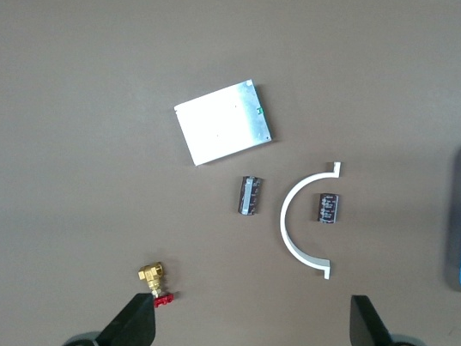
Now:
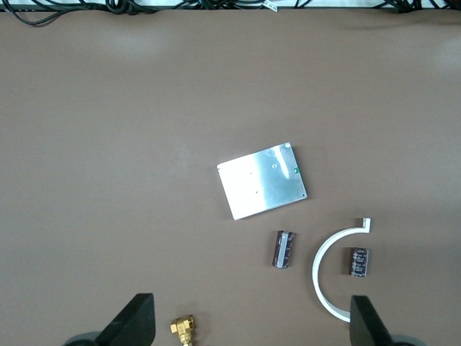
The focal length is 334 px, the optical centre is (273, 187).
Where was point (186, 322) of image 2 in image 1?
[154, 269]
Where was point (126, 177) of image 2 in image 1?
[82, 121]
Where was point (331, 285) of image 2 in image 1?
[300, 231]
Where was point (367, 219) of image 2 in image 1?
[338, 163]
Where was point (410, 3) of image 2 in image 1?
out of view
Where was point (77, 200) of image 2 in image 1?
[33, 147]
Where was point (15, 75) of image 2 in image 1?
out of view
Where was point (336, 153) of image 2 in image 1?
[305, 91]
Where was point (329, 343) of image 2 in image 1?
[298, 289]
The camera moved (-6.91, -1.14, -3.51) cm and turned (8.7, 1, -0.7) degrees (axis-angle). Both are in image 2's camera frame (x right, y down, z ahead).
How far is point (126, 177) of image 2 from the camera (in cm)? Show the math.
In image 1: (82, 121)
Lens distortion: small
Corrected for the turn = (82, 121) rotated by (-8.7, -1, 0.7) degrees = (78, 170)
Parallax in x = 78 - 126 = -48 px
Pixels from centre = 78 - 273 = -195 px
Depth = (focal length × move right - pixels from centre × move ahead) / parallax = (334 × (-6.91) - (-195) × (-3.51)) / (-48) = (-2307.94 - 684.45) / (-48) = -2992.39 / (-48) = 62.3 cm
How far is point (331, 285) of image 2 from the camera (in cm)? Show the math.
In image 1: (300, 231)
Lens distortion: small
Corrected for the turn = (300, 231) rotated by (-8.7, -1, 0.7) degrees = (294, 284)
Parallax in x = 294 - 331 = -37 px
Pixels from centre = 294 - 273 = 21 px
Depth = (focal length × move right - pixels from centre × move ahead) / parallax = (334 × (-6.91) - 21 × (-3.51)) / (-37) = (-2307.94 - (-73.71)) / (-37) = -2234.23 / (-37) = 60.4 cm
